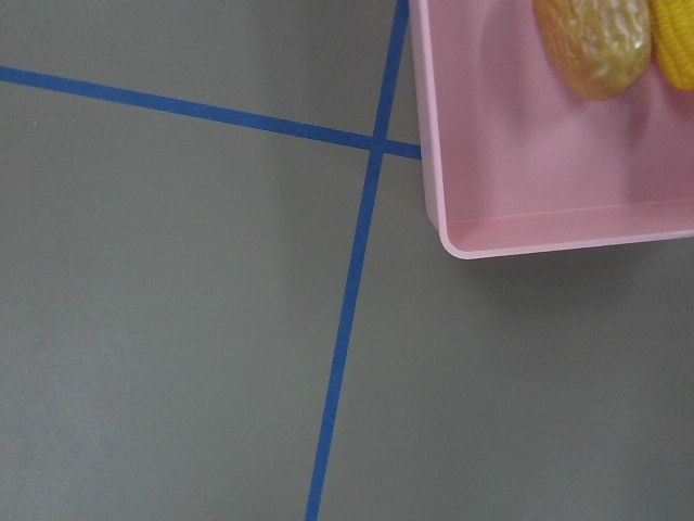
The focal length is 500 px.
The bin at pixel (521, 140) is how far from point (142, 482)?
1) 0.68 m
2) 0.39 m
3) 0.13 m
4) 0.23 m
2
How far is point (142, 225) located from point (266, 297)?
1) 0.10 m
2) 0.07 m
1
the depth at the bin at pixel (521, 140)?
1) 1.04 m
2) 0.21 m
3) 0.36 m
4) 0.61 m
3
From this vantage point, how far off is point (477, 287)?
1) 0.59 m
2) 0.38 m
2
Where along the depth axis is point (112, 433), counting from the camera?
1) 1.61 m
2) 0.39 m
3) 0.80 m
2
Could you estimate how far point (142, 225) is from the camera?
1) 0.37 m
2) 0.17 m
1
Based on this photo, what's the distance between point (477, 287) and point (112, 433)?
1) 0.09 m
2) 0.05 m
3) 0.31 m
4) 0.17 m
3
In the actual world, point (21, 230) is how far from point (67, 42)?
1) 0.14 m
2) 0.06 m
1
